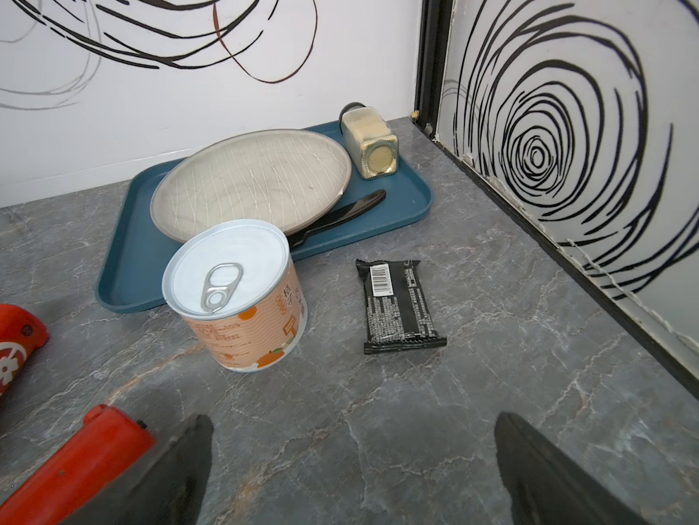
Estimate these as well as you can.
Question: Is the point at (600, 358) at less than 100 millimetres from the camera?
Options: Yes | No
Answer: No

Question: Not the pixel distance, the real one: how far is the black packet near (397, 307) from the can near (240, 300)?
Options: 22 millimetres | 225 millimetres | 104 millimetres | 48 millimetres
Answer: 104 millimetres

Question: Compute the norm of the vector from the point at (589, 372) to the point at (360, 474).
Options: 151 millimetres | 519 millimetres | 280 millimetres
Answer: 151 millimetres

Question: How far into the scene is the point at (589, 372), counting from the camera?
Options: 277 millimetres | 179 millimetres
Answer: 179 millimetres

Question: is the camera less than 74 millimetres away from the can near (240, 300)
Options: No | Yes
Answer: No

Question: Say the depth of the point at (74, 299).
Options: 258 millimetres | 121 millimetres
Answer: 258 millimetres

